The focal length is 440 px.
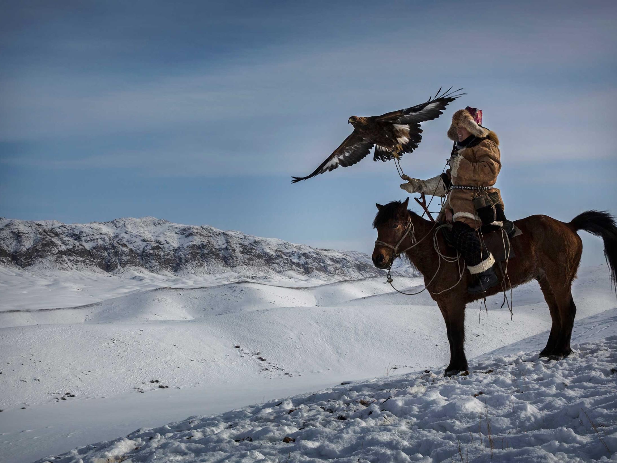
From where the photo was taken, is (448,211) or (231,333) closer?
(448,211)

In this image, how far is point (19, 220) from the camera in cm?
7720

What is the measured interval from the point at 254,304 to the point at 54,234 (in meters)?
61.7

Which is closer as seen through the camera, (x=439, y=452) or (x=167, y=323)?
(x=439, y=452)

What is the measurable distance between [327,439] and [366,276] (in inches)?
2974

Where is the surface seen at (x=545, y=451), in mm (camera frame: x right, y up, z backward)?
(1853, -1715, -3431)

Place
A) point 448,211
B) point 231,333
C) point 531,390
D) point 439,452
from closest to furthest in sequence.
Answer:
point 439,452 < point 531,390 < point 448,211 < point 231,333

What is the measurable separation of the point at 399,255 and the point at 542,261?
2.09m

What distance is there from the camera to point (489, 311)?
64.6 feet

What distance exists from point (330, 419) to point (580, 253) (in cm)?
450

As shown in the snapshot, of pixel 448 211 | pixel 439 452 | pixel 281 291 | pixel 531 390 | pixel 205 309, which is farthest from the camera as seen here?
pixel 281 291

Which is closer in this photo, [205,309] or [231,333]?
[231,333]

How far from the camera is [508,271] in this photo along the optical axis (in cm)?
631

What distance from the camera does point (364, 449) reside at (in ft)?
13.2

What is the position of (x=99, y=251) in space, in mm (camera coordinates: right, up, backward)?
(-34244, -3309, -73361)

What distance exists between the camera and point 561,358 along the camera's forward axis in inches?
245

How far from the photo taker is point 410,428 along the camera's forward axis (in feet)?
14.5

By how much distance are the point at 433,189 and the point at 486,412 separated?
3241 millimetres

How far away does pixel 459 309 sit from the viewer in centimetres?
623

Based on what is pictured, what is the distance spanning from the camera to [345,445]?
4232 millimetres

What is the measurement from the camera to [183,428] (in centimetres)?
572

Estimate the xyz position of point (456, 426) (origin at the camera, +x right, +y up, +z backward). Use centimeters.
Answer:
(141, -185, -419)

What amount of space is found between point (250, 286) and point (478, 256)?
24.6m
